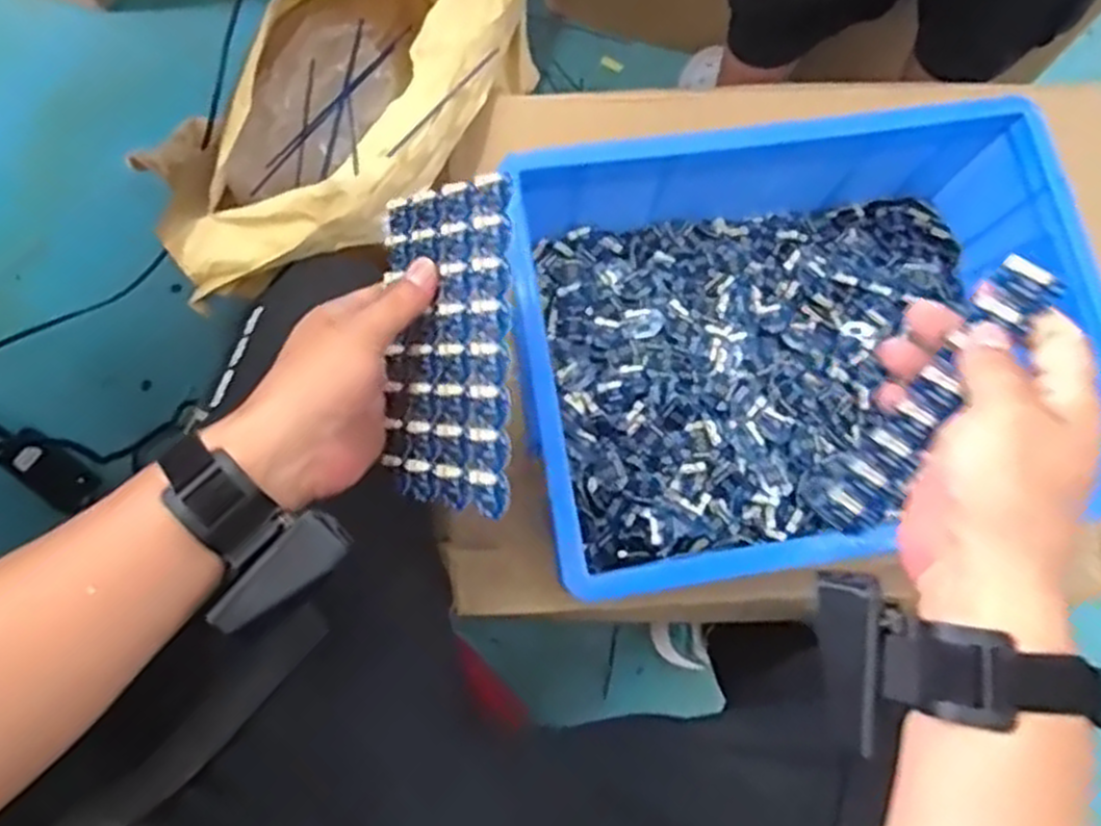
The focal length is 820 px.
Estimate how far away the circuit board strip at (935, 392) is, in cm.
41.1
